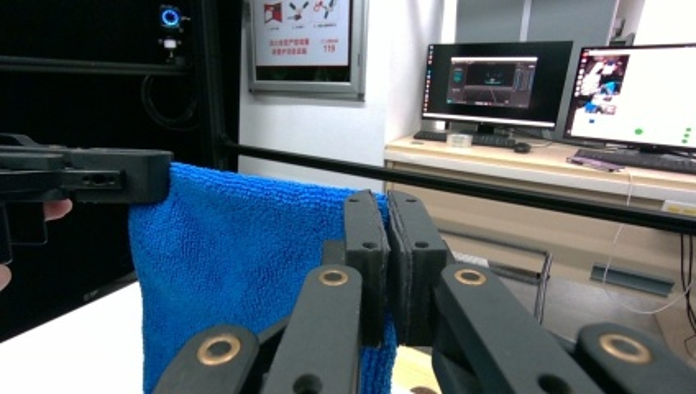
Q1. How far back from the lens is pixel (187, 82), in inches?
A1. Around 61.7 inches

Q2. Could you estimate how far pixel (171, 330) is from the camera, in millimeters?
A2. Around 184 millimeters

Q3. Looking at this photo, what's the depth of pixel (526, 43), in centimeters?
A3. Around 150.3 centimeters

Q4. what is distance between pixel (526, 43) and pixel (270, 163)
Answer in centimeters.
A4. Around 128.5 centimeters

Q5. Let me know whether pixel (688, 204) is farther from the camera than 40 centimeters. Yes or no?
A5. Yes

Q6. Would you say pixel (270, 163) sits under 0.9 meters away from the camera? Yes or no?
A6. No

